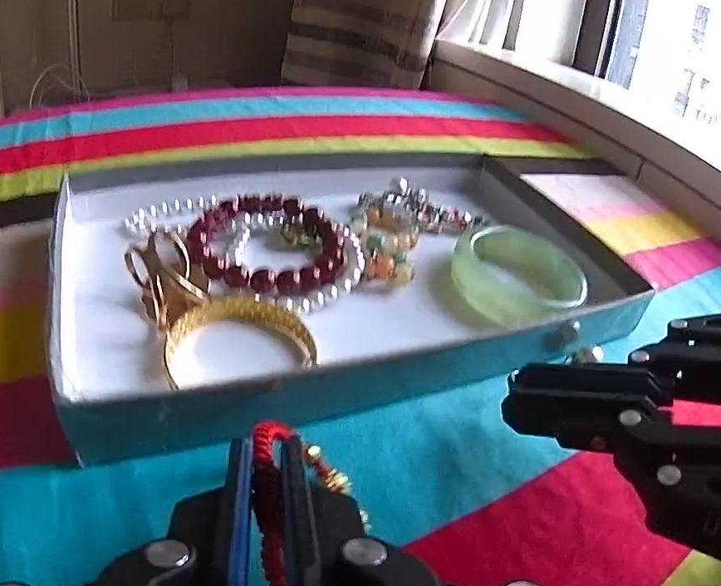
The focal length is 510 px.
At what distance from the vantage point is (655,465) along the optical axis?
12.5 cm

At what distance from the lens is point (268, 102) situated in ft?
1.644

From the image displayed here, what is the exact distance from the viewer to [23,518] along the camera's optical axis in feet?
0.405

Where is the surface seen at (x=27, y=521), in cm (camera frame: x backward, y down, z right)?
(-12.3, 7.1, -10.1)

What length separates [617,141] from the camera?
57.1cm

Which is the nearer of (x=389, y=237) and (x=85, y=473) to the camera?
(x=85, y=473)

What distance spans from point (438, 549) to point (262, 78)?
123.4cm

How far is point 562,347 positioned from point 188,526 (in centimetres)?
20.1

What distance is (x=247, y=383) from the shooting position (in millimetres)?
150

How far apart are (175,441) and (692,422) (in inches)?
9.77

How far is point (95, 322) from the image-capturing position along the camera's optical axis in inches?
7.74

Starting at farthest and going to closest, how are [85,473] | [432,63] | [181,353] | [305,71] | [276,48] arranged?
[276,48]
[305,71]
[432,63]
[181,353]
[85,473]

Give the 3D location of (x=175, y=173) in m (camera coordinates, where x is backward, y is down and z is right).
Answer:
(-0.274, -0.070, -0.103)

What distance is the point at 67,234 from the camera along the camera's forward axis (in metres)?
0.223

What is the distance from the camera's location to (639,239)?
39.7 centimetres

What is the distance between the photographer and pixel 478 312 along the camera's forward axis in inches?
10.01

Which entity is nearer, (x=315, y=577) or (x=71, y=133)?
(x=315, y=577)

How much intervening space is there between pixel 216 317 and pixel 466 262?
0.125 metres

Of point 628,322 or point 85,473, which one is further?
point 628,322

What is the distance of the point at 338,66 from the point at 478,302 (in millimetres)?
800

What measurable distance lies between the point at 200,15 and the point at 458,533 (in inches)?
46.39

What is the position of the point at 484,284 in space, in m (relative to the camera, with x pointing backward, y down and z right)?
(-0.245, -0.005, 0.060)

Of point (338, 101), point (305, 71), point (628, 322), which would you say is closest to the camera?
point (628, 322)
